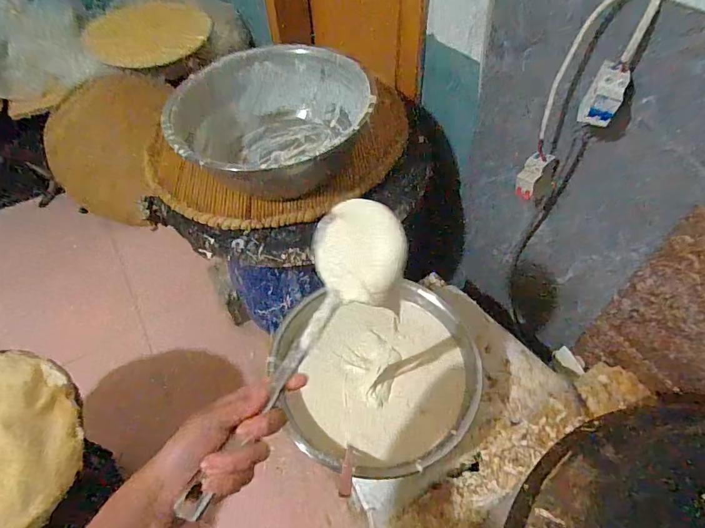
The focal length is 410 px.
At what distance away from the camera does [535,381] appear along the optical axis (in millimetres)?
820

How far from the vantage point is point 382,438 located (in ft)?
2.32

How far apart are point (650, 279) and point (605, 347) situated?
0.21m

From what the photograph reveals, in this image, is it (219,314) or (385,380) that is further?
(219,314)

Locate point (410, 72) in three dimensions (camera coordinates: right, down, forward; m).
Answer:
(0.143, -0.475, 1.023)

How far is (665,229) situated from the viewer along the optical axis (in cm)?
64.1

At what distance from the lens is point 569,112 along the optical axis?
68.3 cm

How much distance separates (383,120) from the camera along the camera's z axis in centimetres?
82.2

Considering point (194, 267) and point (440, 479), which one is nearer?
point (440, 479)

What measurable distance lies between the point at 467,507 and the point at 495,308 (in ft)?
1.77

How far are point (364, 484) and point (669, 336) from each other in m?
0.58

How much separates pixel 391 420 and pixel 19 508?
2.181 feet

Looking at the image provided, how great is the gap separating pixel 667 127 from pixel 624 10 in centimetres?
16.6

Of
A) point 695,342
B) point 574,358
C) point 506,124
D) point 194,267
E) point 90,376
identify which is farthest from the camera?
point 194,267

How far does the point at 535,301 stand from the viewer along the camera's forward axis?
0.98 metres

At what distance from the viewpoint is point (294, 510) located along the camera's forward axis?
1115 millimetres

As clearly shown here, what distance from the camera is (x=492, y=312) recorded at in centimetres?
110.2

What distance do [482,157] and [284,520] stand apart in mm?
1049

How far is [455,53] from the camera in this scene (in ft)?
2.85

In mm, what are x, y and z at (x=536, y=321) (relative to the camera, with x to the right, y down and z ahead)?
(447, 141, 1006)

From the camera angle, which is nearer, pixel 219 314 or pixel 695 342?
pixel 695 342

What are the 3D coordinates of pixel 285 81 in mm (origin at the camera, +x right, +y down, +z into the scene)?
(-158, -430, 973)

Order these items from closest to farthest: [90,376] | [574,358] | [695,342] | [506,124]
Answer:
[695,342] → [506,124] → [574,358] → [90,376]
